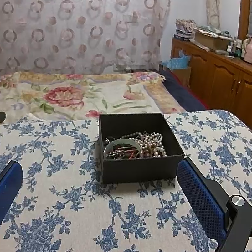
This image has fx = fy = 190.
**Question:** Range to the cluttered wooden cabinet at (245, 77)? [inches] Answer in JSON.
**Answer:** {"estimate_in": 51.6}

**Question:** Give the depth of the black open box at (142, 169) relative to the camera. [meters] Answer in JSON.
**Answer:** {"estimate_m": 0.293}

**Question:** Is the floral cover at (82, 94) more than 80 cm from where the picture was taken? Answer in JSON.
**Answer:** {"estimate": true}

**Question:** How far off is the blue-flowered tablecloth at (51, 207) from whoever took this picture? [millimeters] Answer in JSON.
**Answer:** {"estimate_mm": 252}

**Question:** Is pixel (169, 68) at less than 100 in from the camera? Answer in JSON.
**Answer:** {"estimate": true}

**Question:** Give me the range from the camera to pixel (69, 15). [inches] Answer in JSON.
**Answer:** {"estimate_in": 68.3}

